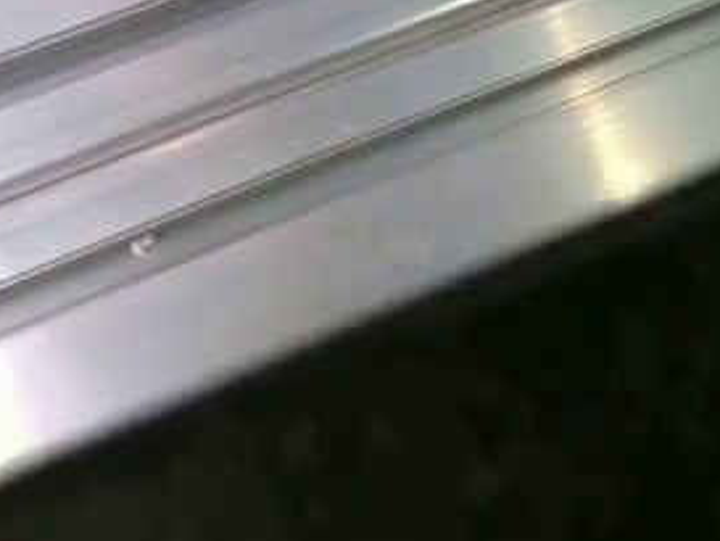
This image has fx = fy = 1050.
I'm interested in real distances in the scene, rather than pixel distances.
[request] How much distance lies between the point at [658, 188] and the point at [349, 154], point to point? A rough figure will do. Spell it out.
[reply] six centimetres
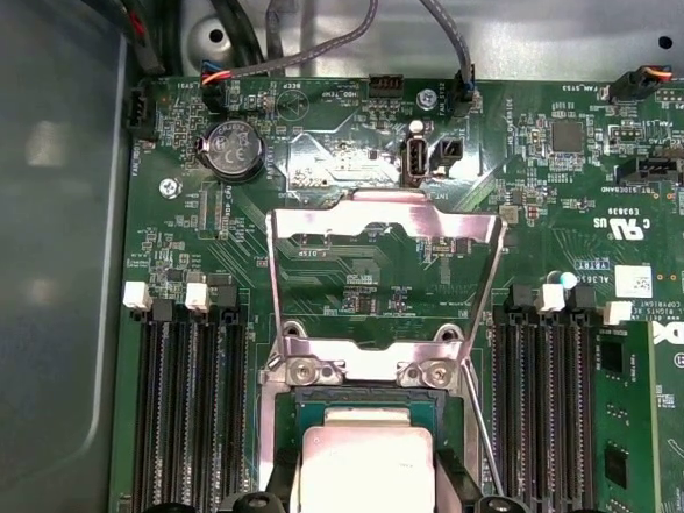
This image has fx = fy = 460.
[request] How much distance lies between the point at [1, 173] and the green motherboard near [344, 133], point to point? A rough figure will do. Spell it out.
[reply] eleven centimetres
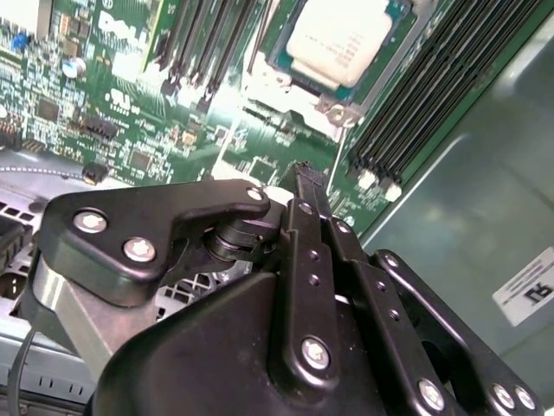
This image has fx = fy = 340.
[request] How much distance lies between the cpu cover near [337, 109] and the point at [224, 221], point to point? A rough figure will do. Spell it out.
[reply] twelve centimetres
